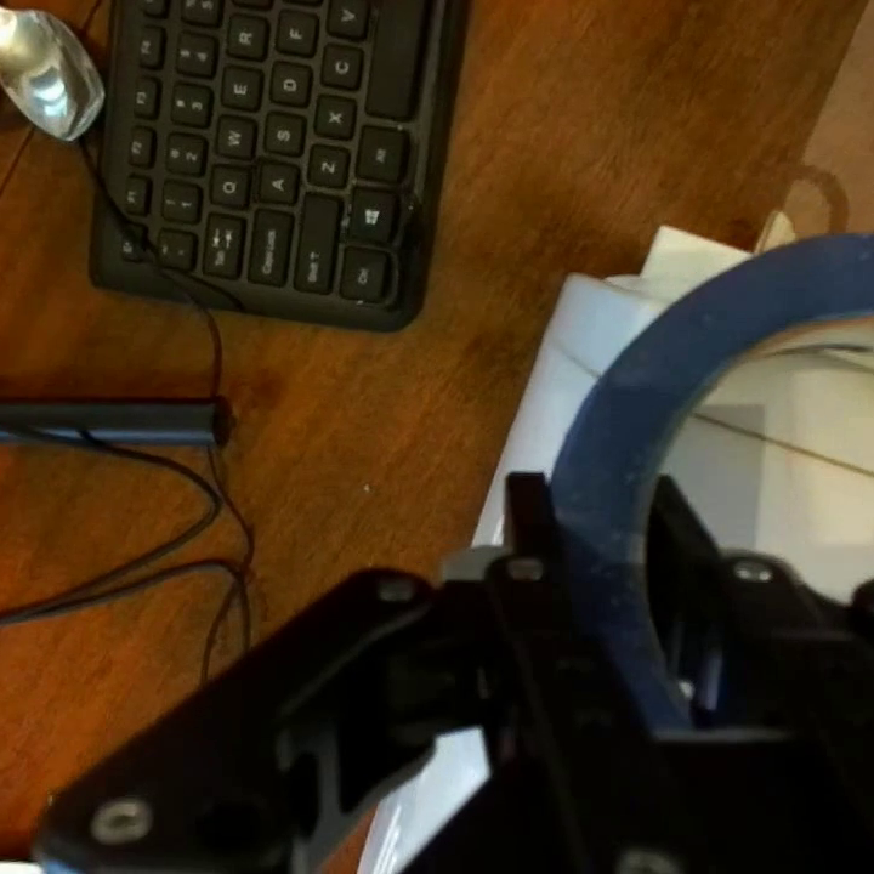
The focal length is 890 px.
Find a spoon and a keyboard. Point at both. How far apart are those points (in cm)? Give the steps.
Spoon: at (46, 71), depth ≈ 34.3 cm
Keyboard: at (278, 105), depth ≈ 35.0 cm
Gap across the image ≈ 8.9 cm
Depth gap = 35.0 - 34.3 = 0.7 cm
Straight-line distance = sqrt(gap across the image^2 + depth gap^2) = sqrt(8.9^2 + 0.7^2) = 8.9 cm
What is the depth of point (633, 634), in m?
0.146
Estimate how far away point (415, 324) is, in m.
0.380
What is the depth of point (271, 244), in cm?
35.8
